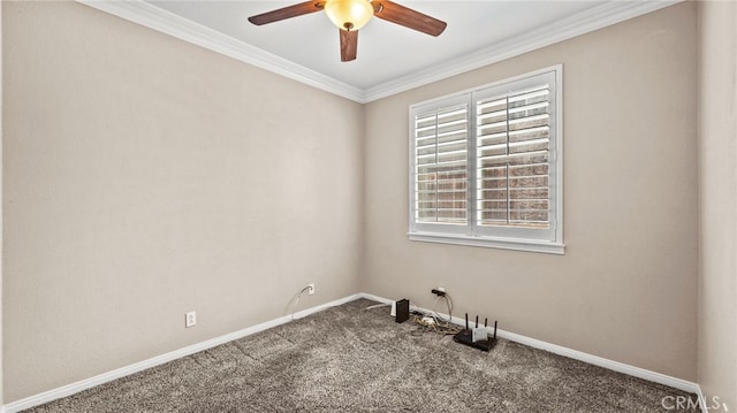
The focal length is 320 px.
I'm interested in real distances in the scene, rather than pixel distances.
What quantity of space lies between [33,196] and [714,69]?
12.3 feet

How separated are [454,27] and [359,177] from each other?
6.39 feet

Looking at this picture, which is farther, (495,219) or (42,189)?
(495,219)

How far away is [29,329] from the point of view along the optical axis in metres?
1.83

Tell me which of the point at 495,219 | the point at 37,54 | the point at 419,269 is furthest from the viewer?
the point at 419,269

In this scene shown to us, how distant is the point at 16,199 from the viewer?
1.79 m

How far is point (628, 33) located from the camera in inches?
85.6

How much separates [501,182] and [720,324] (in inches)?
61.5

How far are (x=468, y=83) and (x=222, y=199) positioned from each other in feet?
8.04

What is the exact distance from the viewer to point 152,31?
2287 mm

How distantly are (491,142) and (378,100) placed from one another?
153 cm

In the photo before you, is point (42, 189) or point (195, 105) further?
point (195, 105)

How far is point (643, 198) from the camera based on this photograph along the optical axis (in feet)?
6.95

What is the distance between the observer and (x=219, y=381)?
212 centimetres

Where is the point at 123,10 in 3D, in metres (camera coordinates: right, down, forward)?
(-1.65, -1.32, 2.14)

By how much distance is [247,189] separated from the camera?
2832mm

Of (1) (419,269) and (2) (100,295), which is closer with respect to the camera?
(2) (100,295)

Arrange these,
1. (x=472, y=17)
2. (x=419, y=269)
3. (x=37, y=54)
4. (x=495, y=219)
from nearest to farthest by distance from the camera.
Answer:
1. (x=37, y=54)
2. (x=472, y=17)
3. (x=495, y=219)
4. (x=419, y=269)

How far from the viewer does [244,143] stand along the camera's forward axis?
2.81 metres

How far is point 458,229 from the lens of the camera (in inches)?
121

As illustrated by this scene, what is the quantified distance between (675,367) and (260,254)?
314cm

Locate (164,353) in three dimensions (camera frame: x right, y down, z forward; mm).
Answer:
(-1512, 1091, 2354)

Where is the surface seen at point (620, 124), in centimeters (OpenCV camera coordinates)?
(175, -57, 221)
